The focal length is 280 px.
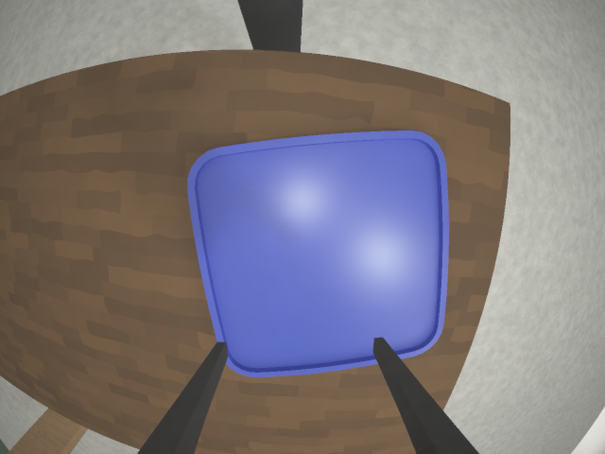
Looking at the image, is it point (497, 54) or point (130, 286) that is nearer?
point (130, 286)

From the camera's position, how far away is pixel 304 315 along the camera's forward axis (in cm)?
27.1

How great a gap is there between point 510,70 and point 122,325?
63.36 inches

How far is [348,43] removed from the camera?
0.88 meters

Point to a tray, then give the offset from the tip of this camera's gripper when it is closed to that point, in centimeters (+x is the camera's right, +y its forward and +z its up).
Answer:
(322, 248), offset (2.0, 12.2, 4.5)

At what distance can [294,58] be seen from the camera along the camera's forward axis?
0.23 metres

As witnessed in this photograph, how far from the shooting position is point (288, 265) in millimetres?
262

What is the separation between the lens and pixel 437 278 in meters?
0.27

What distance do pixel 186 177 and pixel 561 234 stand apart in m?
1.71

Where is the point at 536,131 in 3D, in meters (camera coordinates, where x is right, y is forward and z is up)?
(1.137, 0.947, 0.462)

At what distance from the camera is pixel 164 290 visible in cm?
26.7

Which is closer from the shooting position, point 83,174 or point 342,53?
point 83,174

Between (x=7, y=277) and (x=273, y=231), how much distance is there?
1.523 ft

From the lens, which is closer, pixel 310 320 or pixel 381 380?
pixel 310 320

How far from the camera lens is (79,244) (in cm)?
25.5

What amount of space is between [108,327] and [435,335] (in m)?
0.40

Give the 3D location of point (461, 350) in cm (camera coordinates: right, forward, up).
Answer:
(20.6, 29.2, -15.9)

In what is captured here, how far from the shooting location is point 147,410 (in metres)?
0.30
